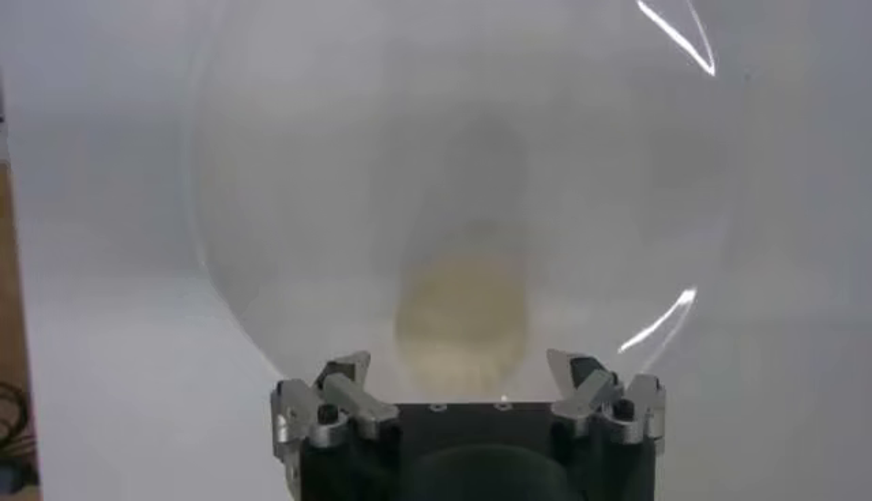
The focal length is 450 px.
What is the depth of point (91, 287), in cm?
25.1
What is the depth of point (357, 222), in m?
0.262
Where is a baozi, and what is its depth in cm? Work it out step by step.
Position in the image: (462, 312)
Edges: (461, 253), (461, 392)
Span in the image = 392 − 253 = 139 px
Physical span ≈ 8.9 cm
Depth = focal length × physical span ÷ span in the image = 450 × 8.9 ÷ 139 = 28.8 cm
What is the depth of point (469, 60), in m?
0.260
